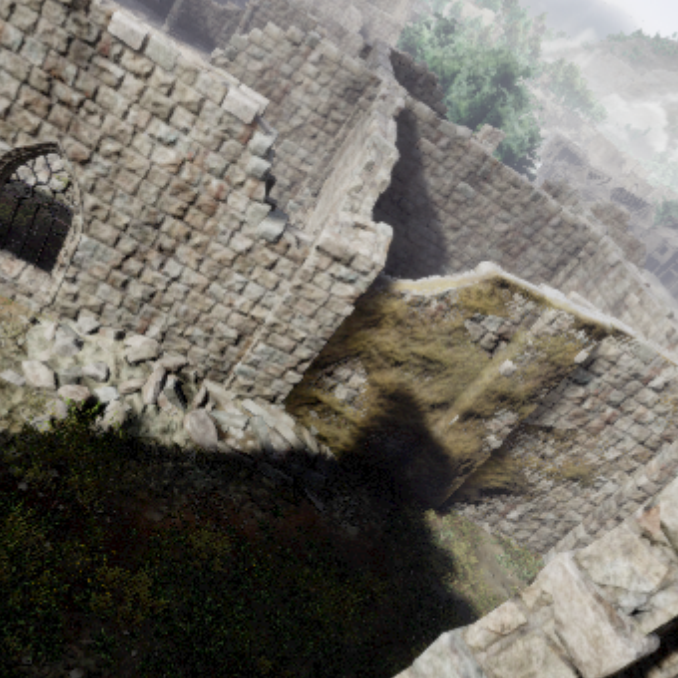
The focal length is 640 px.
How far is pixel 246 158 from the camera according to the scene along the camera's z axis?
11.7m

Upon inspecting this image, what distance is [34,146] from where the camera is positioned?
11885 mm

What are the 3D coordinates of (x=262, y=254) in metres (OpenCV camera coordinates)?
(-1.53, -1.73, 12.78)

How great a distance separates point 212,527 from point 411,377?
5.21 m

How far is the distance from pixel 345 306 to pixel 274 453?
3762 mm

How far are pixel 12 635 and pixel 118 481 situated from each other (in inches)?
125

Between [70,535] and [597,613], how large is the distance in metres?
8.43

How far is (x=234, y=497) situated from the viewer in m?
12.8

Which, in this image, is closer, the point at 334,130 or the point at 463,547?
the point at 463,547

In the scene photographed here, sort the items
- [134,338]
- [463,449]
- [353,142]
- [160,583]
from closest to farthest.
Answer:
[160,583] → [134,338] → [463,449] → [353,142]

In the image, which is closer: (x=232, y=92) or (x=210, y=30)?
(x=232, y=92)

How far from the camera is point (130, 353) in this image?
13303 mm

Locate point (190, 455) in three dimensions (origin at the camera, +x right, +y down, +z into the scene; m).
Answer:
(-2.96, 2.30, 13.00)

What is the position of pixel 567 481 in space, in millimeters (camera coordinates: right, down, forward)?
(5629, 3463, 15787)

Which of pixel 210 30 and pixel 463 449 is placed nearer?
pixel 463 449

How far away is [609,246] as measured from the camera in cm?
2183

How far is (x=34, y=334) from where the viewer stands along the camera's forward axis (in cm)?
1326

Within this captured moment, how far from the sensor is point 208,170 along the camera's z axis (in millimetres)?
11923

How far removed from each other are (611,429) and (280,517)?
7.85 meters

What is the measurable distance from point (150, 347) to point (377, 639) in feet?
23.9

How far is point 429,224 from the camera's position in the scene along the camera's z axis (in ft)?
73.8

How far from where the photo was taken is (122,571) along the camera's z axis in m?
10.3

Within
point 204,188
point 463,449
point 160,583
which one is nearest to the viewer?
point 160,583
